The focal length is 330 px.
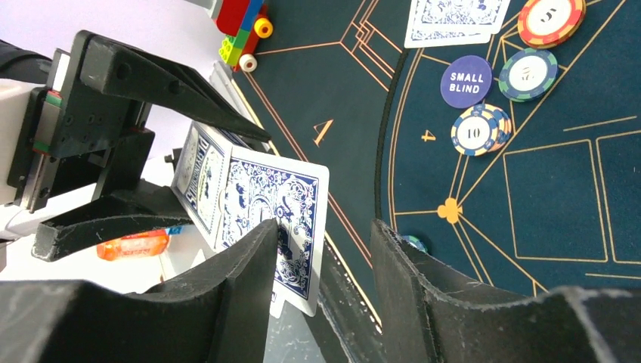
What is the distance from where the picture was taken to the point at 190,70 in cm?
22.3

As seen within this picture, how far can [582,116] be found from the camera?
9.46 inches

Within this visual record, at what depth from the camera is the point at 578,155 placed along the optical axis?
242 mm

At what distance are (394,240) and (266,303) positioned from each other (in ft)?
0.16

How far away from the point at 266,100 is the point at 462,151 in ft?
1.16

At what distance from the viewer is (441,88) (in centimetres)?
31.4

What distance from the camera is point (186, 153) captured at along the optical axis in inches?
9.11

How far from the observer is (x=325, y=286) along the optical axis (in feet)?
1.46

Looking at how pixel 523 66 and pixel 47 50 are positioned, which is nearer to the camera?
pixel 523 66

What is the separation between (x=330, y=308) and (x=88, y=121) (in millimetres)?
359

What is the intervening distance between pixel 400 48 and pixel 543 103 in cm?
15.8

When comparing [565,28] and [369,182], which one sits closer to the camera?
[565,28]

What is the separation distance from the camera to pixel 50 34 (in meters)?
0.49

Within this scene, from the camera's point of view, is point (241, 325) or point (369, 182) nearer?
point (241, 325)

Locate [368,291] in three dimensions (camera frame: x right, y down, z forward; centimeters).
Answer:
(5.0, 12.6, 39.3)

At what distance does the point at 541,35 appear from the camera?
23.8cm

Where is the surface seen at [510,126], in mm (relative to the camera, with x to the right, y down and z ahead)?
(155, -50, 274)

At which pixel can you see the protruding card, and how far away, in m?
[283,219], 0.147 m
